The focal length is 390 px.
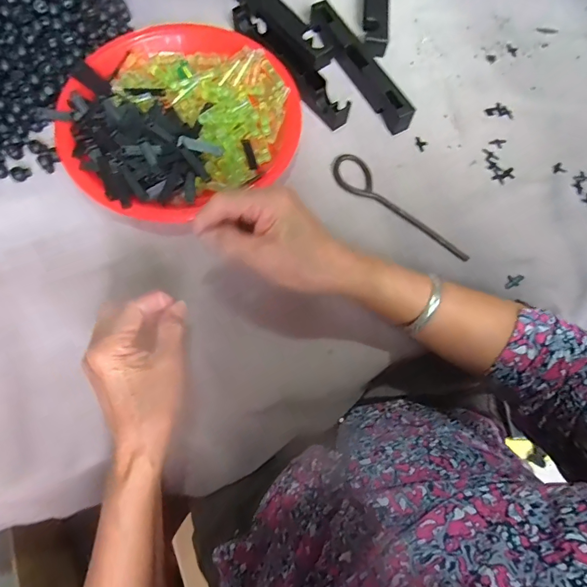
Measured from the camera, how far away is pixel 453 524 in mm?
252

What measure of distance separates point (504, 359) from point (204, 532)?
1.153 feet

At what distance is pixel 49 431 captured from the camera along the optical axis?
0.338m

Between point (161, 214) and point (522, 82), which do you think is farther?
point (522, 82)

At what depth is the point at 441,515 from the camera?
260 millimetres

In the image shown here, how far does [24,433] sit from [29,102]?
35.2 centimetres

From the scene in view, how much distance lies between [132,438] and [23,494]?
0.516 feet

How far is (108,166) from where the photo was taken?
1.282 feet

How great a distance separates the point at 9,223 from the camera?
1.311 ft

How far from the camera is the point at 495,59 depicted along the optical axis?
503 mm

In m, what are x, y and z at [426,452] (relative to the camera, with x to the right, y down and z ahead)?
(0.117, 0.140, 0.341)

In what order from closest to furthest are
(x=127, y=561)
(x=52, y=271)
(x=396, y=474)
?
1. (x=127, y=561)
2. (x=396, y=474)
3. (x=52, y=271)

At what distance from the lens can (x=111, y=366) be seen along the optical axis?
27.2cm

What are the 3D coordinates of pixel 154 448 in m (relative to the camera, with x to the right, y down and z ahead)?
(-0.099, 0.110, 0.273)

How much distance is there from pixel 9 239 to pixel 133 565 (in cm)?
33.0

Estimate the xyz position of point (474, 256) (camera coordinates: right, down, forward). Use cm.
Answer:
(19.0, -3.9, 41.0)

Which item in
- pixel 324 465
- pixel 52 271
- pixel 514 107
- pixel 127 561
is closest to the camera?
pixel 127 561

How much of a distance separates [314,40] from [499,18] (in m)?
0.273

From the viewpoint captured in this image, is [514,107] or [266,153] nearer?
[266,153]

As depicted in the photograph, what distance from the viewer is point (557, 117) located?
488 mm

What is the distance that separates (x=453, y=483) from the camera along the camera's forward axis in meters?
0.297

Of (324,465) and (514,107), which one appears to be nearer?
(324,465)

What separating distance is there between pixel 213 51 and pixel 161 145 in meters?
0.161
